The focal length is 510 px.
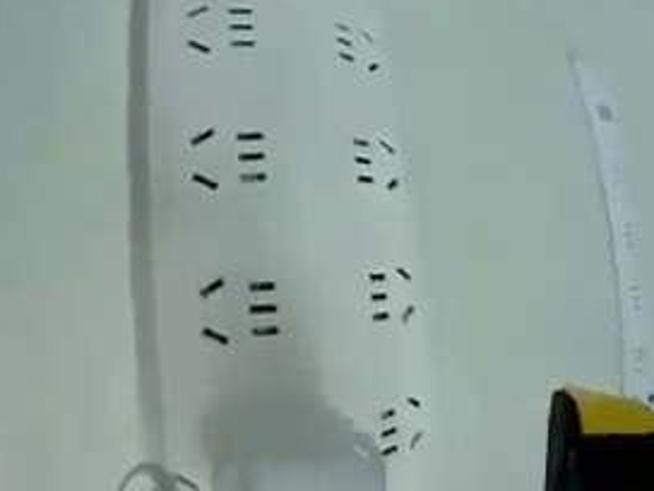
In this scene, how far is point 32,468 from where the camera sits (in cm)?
12.9

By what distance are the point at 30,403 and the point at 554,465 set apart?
0.143 meters

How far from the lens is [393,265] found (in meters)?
0.168

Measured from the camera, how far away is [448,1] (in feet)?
0.811

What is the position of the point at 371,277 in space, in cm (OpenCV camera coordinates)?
(1.4, 1.0, 16.1)

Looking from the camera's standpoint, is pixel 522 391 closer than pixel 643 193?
Yes

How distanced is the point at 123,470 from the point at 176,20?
0.486ft

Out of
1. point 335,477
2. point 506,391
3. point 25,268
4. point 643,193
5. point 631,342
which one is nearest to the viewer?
point 335,477

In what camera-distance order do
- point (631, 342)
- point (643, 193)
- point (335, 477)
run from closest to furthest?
point (335, 477), point (631, 342), point (643, 193)

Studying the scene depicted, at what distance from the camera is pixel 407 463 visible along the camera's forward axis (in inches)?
6.35

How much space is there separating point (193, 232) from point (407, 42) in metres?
0.146

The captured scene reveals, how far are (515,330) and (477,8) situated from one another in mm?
175

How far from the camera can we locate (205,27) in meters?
0.149

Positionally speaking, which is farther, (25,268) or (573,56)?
(573,56)

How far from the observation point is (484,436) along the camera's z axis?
0.708 ft

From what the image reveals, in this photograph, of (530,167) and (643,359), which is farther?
(643,359)

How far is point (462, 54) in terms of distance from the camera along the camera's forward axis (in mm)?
244

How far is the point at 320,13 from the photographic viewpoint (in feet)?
0.540

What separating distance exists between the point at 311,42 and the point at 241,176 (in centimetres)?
5.4

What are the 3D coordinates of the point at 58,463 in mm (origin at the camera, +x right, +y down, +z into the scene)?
(-80, 71, 134)

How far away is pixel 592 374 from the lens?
262mm

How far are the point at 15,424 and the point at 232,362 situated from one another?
7.2 centimetres

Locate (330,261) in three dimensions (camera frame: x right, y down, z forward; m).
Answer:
(0.001, 0.005, 0.152)
